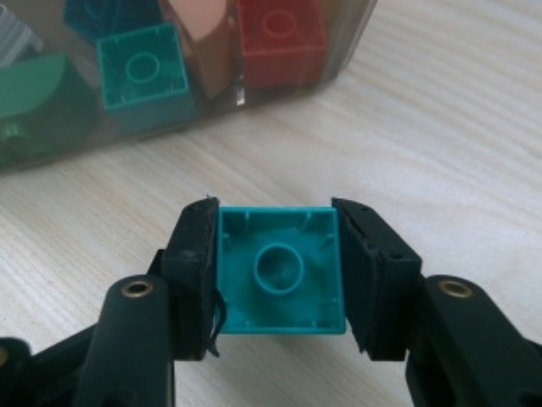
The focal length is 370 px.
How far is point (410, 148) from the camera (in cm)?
15.0
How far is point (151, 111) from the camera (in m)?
0.14
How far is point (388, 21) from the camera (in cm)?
17.5
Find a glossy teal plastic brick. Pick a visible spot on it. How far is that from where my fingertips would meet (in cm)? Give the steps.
Where the fingertips would meet: at (272, 224), depth ≈ 11.2 cm
Glossy teal plastic brick: at (276, 245), depth ≈ 9.0 cm
Ahead = object depth − fingertip depth = 9.0 − 11.2 = -2.2 cm
Right of the fingertips ≈ -0.1 cm
Down from the fingertips ≈ 0.4 cm
Distance = √(ahead² + right² + down²) = √((-2.2)² + (-0.1)² + 0.4²) = 2.2 cm
